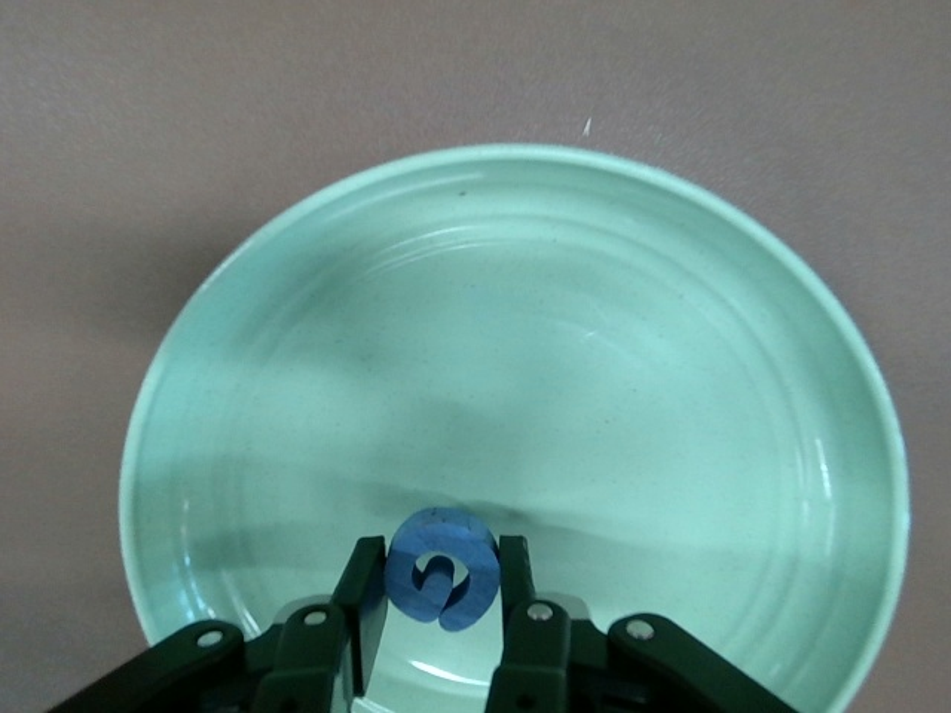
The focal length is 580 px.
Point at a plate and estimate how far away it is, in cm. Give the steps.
Location: (546, 340)
Opposite edges: (148, 372), (902, 452)
Span in the image = sqrt((902 - 148)**2 + (452 - 372)**2) = 758 px
Real span ~ 18.5 cm
Depth = focal length * real span / span in the image = 580 * 18.5 / 758 = 14.2 cm
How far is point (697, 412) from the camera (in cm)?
15.3
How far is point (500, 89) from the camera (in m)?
0.147
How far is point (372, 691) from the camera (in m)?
0.169
